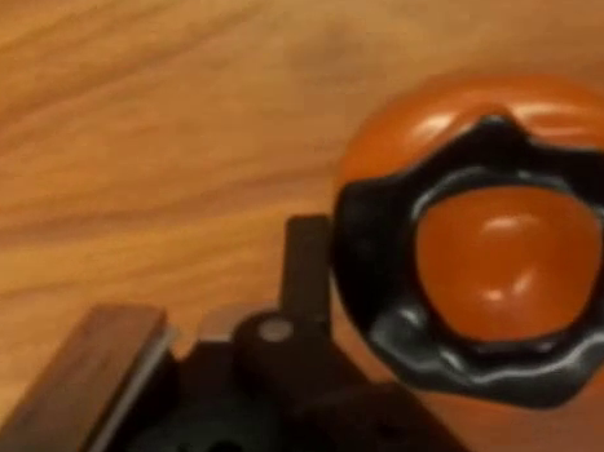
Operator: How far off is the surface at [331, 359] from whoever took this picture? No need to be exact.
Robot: It's 117 mm away.
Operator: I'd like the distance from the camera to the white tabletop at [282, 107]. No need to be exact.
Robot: No white tabletop in view, so I can't say.
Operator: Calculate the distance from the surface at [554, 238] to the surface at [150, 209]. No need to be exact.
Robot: It comes to 99 mm.
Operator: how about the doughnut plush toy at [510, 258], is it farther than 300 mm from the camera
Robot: Nope
